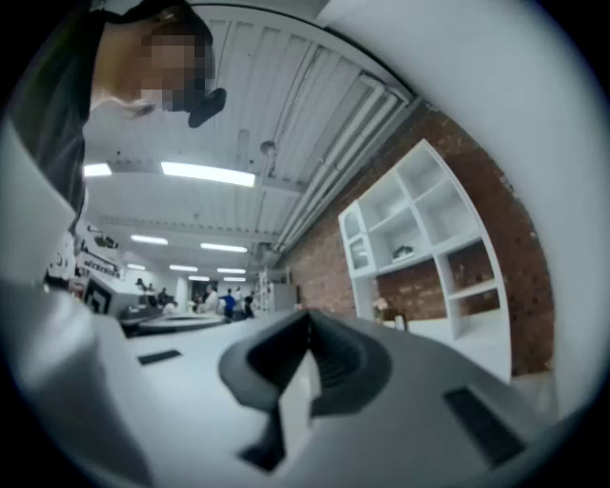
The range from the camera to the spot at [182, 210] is 2.5m.
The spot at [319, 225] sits 2.5m from the camera.
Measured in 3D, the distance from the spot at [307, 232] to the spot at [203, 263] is 5.4m.
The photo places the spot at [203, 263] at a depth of 5.5m.
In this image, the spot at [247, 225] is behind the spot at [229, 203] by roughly 0.8m.
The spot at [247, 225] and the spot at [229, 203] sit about 0.9m from each other.
